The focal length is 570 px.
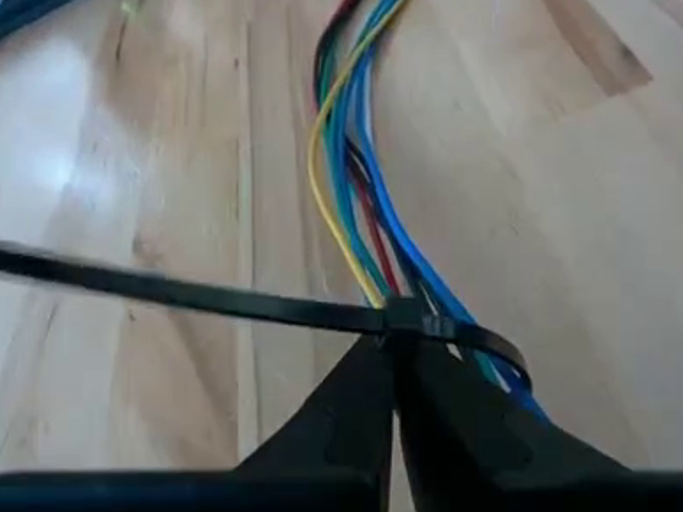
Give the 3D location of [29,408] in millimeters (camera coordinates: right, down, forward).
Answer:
(-106, 52, 194)

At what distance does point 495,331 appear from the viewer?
14.2 centimetres

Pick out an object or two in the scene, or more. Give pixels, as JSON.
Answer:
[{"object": "black zip tie", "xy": [126, 283]}]

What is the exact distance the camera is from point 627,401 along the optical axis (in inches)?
4.77

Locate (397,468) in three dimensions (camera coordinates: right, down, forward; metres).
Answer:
(0.013, 0.050, 0.136)

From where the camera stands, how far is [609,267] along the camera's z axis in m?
0.14

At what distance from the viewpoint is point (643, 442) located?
4.56 inches

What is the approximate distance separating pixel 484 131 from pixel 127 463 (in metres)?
0.15

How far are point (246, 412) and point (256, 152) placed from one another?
10.8cm

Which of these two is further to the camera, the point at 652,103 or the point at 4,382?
the point at 4,382

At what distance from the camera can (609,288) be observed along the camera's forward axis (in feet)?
0.45

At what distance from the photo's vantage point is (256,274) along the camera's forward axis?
0.19m

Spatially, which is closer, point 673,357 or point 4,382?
point 673,357

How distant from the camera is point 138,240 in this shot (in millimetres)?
223

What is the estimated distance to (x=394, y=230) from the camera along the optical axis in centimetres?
17.2

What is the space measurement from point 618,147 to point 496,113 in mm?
41

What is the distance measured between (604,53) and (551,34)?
0.02 meters

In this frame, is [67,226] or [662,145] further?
[67,226]
